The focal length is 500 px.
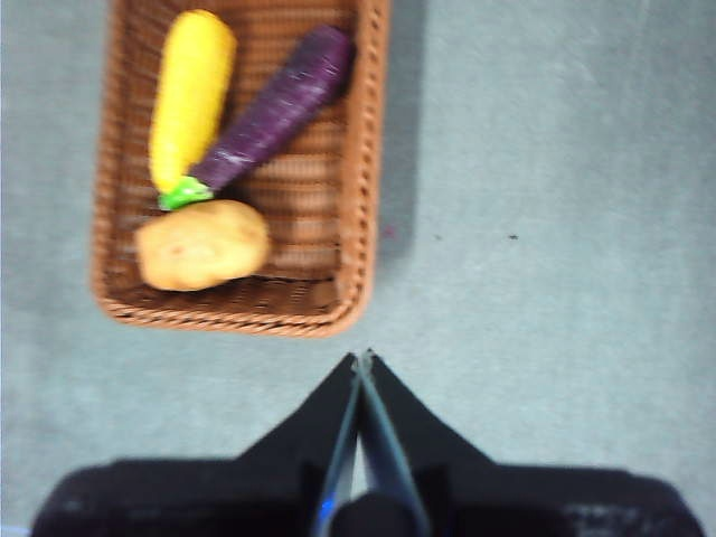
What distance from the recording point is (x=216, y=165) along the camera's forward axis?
1.110 feet

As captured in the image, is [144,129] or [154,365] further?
[154,365]

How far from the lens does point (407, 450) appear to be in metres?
0.08

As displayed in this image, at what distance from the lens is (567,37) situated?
36.4cm

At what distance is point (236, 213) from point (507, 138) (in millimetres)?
200

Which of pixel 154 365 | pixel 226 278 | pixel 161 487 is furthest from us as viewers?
pixel 154 365

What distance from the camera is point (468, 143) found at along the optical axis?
37.2cm

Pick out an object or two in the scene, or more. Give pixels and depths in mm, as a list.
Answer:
- basket (356, 168): 323 mm
- orange-brown potato (203, 244): 323 mm

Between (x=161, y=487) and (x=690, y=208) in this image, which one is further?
(x=690, y=208)

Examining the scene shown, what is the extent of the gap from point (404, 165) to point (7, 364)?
368mm

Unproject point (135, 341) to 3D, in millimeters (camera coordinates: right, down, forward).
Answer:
(-186, 60, 407)

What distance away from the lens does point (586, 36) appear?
362 millimetres

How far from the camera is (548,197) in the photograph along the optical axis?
362 mm

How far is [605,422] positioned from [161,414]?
0.33 m

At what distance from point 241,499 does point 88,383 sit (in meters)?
0.42

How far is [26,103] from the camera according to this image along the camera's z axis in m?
0.43

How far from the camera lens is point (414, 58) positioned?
1.248ft

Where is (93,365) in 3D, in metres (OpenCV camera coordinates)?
(-0.222, 0.080, 0.412)
